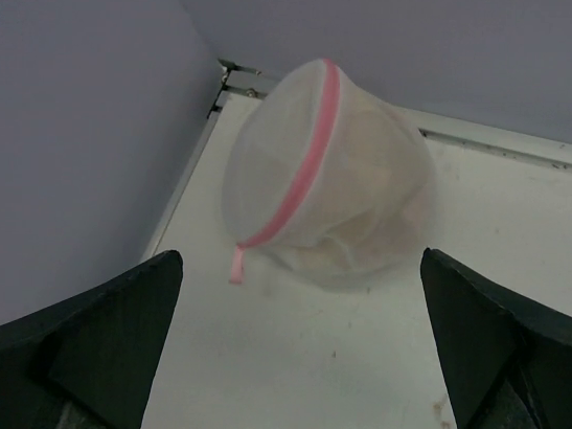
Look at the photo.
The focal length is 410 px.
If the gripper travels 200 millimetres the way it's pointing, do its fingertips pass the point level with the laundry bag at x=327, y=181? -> yes
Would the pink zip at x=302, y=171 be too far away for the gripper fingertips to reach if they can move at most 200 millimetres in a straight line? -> no
